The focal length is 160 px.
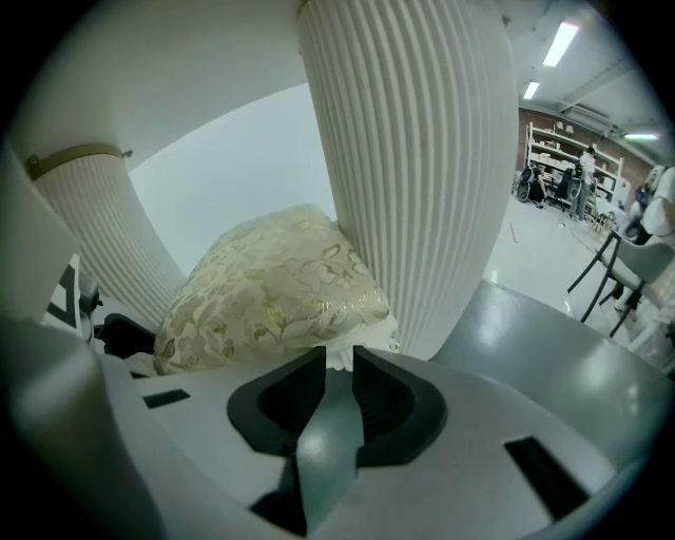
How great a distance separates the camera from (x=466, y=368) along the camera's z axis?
0.35 meters

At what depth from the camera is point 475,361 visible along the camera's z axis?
35.3 centimetres
